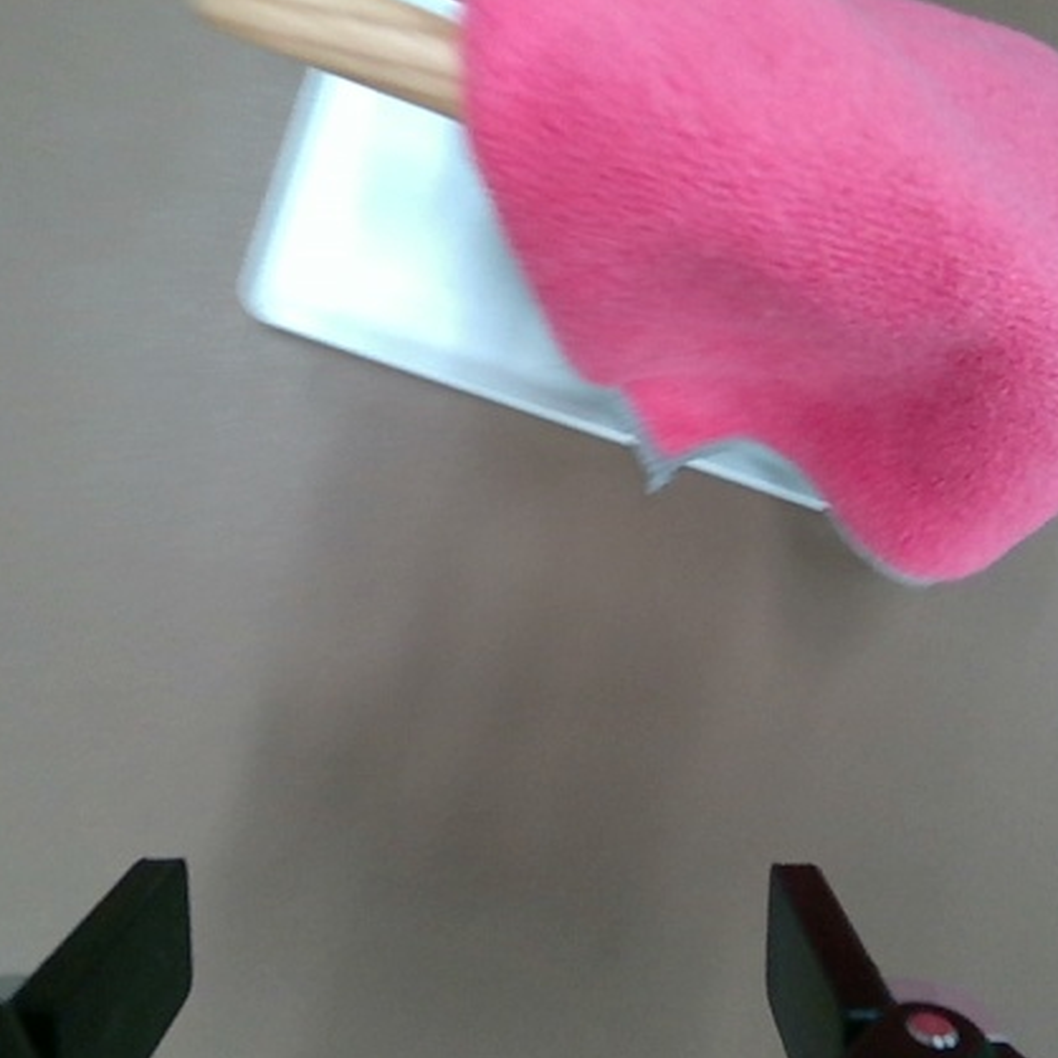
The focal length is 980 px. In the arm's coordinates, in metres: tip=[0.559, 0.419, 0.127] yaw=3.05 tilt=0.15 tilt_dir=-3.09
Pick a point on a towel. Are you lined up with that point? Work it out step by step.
Towel: at (823, 216)
Going straight down, the gripper lands at: (446, 689)
Gap right in the image ≈ 0.049 m
Gap up in the image ≈ 0.106 m
Image right, in the arm's axes = (cos(yaw), sin(yaw)) = (cos(3.05), sin(3.05)) = (-0.996, 0.091)
Image up, in the arm's axes = (-sin(yaw), cos(yaw)) = (-0.091, -0.996)
Move = gap right × image right + gap up × image up = 0.049 × (-0.996, 0.091) + 0.106 × (-0.091, -0.996) = (-0.058, -0.101) m
Goal = tip + move = (0.559, 0.419) + (-0.058, -0.101) = (0.501, 0.318) m
Distance to move = √((-0.058)² + (-0.101)²) = 0.116 m
Lined up (within 0.02 m)? 0.116 ≥ 0.02, so no
